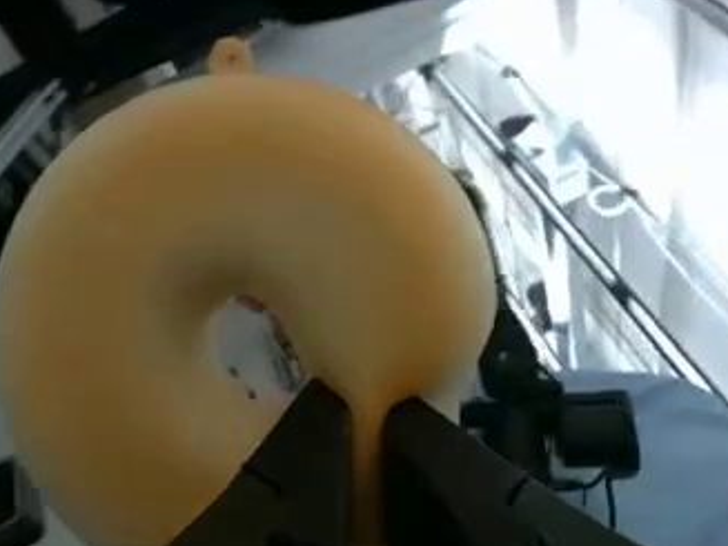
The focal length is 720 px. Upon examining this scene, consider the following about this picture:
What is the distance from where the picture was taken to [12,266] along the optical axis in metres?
0.107

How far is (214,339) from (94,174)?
1.26 inches

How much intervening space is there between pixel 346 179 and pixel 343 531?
0.052 m

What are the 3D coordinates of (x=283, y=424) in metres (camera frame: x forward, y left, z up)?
(0.088, 0.010, -0.019)

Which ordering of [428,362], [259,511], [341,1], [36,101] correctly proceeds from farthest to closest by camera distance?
[36,101] > [341,1] > [428,362] > [259,511]

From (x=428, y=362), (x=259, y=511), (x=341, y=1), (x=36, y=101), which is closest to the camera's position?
(x=259, y=511)

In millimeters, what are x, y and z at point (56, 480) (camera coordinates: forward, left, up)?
(108, 48, -32)

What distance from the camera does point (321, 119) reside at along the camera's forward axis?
4.16 inches

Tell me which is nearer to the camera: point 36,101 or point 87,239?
point 87,239

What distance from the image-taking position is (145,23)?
693mm

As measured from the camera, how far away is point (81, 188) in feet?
0.343

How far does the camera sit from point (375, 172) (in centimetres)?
10.4

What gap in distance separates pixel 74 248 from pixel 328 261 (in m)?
0.038

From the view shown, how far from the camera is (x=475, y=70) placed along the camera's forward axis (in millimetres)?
4403

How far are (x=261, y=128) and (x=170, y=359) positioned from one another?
1.49 inches

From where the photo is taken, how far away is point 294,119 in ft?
0.345

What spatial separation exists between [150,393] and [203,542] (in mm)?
51

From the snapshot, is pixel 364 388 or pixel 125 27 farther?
pixel 125 27

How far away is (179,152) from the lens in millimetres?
104

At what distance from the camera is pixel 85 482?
107 mm

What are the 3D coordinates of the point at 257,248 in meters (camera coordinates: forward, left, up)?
(0.105, 0.016, 0.004)

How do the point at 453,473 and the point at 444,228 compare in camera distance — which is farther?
the point at 444,228
